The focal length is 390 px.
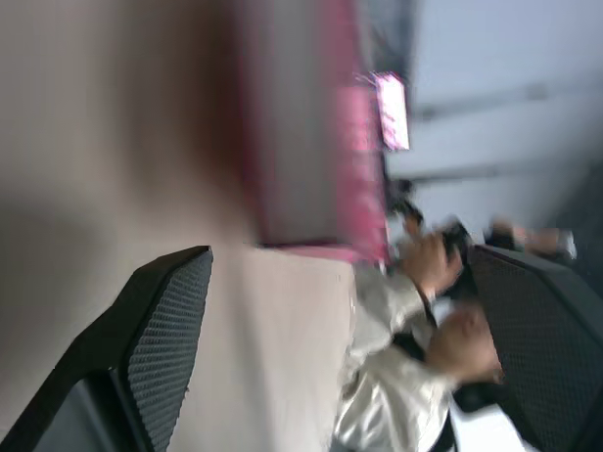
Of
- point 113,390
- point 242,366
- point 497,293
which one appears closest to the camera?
point 113,390

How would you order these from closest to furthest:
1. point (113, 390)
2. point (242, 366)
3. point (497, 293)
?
point (113, 390) < point (497, 293) < point (242, 366)

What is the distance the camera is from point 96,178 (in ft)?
0.36

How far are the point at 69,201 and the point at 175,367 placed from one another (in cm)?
5.6

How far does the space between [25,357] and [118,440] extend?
0.04 metres

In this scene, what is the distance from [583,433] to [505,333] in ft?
0.08

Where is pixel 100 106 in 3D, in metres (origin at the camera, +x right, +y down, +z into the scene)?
(-0.061, -0.036, 0.117)

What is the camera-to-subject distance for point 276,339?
248 millimetres

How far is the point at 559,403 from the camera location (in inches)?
2.56

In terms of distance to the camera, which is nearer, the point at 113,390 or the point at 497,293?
the point at 113,390

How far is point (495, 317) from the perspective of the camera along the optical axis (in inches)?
3.48

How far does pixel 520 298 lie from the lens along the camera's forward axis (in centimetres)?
7.8

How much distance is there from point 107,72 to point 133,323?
94mm

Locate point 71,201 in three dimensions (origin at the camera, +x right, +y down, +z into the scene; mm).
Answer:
(-60, -7, 102)

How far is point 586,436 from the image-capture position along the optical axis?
59mm

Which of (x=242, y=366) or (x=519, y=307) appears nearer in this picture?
(x=519, y=307)

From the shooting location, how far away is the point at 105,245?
0.11 meters

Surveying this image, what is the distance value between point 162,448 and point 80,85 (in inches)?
3.90

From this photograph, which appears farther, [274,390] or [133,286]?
[274,390]

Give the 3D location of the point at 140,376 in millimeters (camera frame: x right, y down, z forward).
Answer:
(-26, 24, 62)

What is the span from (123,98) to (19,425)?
10.5cm

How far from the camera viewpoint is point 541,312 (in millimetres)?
70

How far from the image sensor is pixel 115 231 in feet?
0.38
